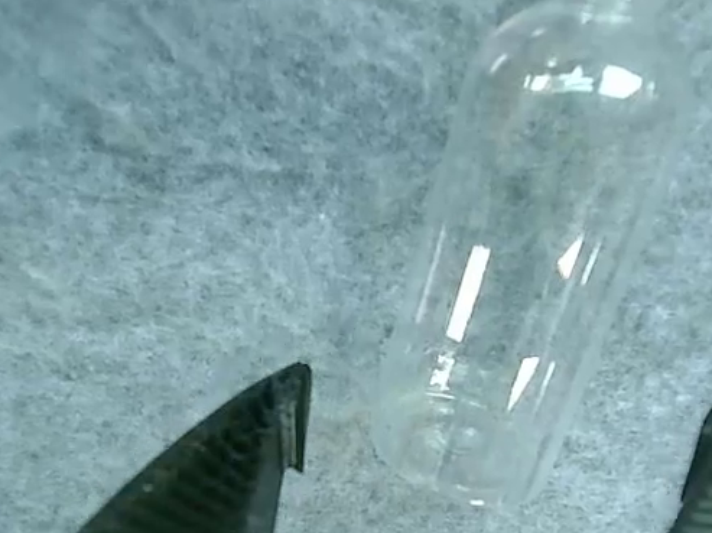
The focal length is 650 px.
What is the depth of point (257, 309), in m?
0.154
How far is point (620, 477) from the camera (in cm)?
17.3
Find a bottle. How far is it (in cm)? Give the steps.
Pixel: (545, 195)
Opposite edges: (439, 168), (645, 236)
Span in pixels = sqrt((645 - 439)**2 + (236 - 168)**2) = 217 px
Actual span ~ 5.1 cm
Distance from the camera = focal length * actual span / span in pixels = 650 * 5.1 / 217 = 15.3 cm
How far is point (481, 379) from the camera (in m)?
0.162
